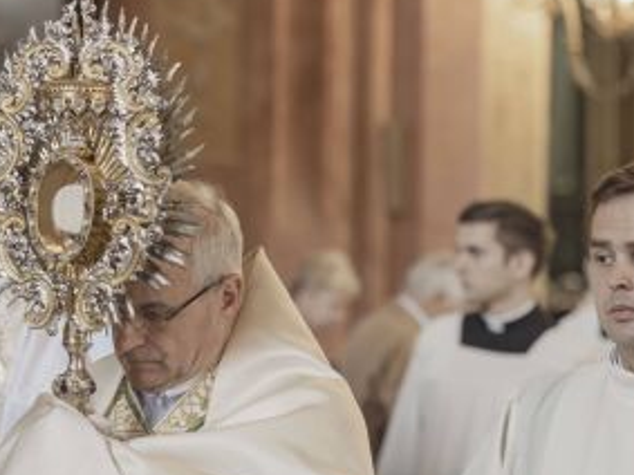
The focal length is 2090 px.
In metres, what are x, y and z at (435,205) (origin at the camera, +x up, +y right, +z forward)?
(0.19, 0.70, 12.45)

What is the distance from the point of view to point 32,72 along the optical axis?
358cm

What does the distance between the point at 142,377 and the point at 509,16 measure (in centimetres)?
930

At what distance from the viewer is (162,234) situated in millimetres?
3604

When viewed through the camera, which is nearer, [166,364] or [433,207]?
[166,364]

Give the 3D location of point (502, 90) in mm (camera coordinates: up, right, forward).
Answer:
(902, 1140, 12957)

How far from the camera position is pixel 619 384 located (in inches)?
157

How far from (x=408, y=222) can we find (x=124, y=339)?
8.73 m

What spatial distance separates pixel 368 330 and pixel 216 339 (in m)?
4.65

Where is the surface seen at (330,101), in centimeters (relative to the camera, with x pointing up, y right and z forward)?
(80, 8, 1236)

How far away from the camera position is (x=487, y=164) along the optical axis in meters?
12.8

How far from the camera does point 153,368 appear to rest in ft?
12.4

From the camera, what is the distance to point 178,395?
152 inches

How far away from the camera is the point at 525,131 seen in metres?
13.1

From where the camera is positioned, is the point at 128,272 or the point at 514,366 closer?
the point at 128,272

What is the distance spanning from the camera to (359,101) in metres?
12.6

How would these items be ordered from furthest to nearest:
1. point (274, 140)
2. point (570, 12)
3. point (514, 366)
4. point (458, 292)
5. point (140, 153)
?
1. point (570, 12)
2. point (274, 140)
3. point (458, 292)
4. point (514, 366)
5. point (140, 153)

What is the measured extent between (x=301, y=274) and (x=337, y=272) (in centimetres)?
23

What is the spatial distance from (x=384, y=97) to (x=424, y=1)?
0.62m

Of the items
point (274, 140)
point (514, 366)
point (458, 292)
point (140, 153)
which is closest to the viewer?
point (140, 153)

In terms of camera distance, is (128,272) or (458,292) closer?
(128,272)

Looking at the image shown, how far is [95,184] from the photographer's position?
3.51 metres

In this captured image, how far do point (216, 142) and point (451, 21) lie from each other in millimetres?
1603
